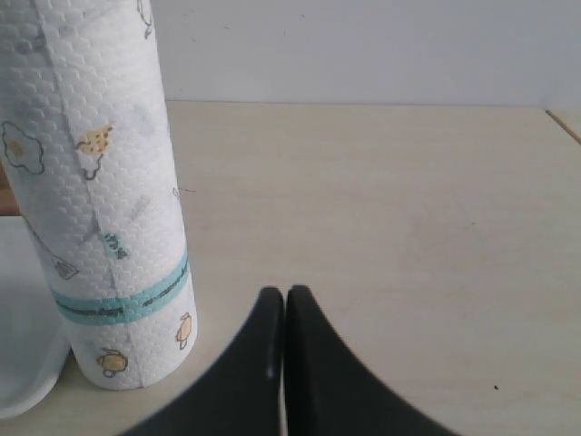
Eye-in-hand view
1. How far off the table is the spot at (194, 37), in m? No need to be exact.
0.10 metres
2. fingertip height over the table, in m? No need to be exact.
0.17 metres
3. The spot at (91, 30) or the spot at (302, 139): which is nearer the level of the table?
The spot at (302, 139)
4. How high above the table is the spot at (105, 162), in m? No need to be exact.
0.16 metres
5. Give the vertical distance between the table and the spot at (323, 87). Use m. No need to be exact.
0.03 metres
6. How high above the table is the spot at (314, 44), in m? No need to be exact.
0.09 metres
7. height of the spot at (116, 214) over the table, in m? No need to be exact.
0.13 metres
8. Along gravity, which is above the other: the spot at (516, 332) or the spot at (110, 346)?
The spot at (110, 346)
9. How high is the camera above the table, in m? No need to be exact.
0.27 metres
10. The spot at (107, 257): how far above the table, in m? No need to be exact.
0.11 metres
